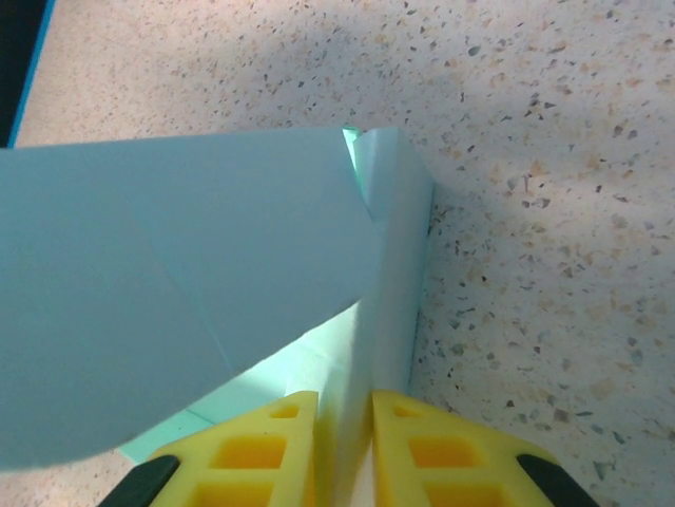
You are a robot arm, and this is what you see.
**Question:** The point at (123, 23) or the point at (602, 479), farther from camera?
**Answer:** point at (123, 23)

**Question:** How far apart, point to point, are the point at (581, 130) and the point at (602, 479)? I need it in centimeters.
**Answer:** 8.2

**Question:** What distance is the point at (581, 130) from the camera at? I need it in centimeters.
**Answer:** 10.4

**Question:** How far away does the point at (418, 62) sit from the point where this was shot? I need it in centimeters.
**Answer:** 13.8

**Question:** For this photo, is the point at (452, 25) or the point at (601, 454) closer to the camera?
**Answer:** point at (601, 454)

